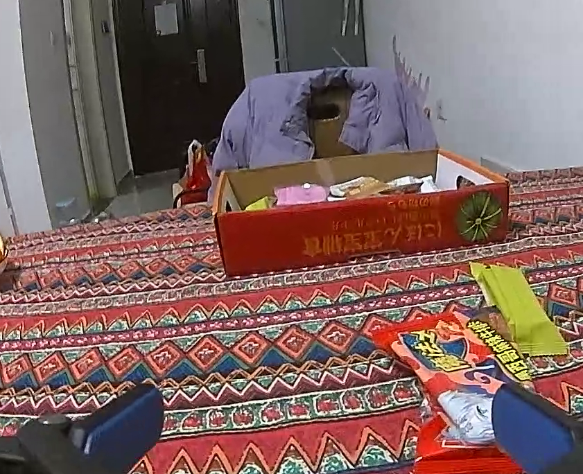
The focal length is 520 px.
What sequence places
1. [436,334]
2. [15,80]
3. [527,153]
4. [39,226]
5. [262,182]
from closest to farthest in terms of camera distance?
1. [436,334]
2. [262,182]
3. [527,153]
4. [15,80]
5. [39,226]

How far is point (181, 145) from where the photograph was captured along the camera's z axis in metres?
4.954

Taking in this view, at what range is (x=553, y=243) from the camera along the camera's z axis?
0.549 m

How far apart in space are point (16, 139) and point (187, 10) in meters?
2.552

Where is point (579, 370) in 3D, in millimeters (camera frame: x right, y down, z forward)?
(208, 96, 325)

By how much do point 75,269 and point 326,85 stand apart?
0.969 meters

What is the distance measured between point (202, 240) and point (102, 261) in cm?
13.5

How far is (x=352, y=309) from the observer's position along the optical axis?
0.457 m

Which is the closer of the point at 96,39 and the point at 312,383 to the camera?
the point at 312,383

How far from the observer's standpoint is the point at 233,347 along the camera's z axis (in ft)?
1.368

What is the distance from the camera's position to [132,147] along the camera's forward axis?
488.6cm

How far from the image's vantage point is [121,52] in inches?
180.01

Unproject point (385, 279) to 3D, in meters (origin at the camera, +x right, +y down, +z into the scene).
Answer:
(0.093, 0.042, 0.510)

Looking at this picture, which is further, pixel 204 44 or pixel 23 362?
pixel 204 44

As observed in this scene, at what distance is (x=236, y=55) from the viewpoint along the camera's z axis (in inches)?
186.62

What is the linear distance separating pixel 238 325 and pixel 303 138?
3.317 ft

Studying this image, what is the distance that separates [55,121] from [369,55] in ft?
6.620

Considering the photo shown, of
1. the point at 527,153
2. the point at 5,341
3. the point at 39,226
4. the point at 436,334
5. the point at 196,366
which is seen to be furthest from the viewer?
the point at 39,226

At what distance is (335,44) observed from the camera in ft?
10.156

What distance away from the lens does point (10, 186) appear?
8.826 feet

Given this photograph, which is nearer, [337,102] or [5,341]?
[5,341]

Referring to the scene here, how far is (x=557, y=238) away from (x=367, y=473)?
42.0cm

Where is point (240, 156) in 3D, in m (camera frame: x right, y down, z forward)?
(-0.147, -0.229, 1.460)
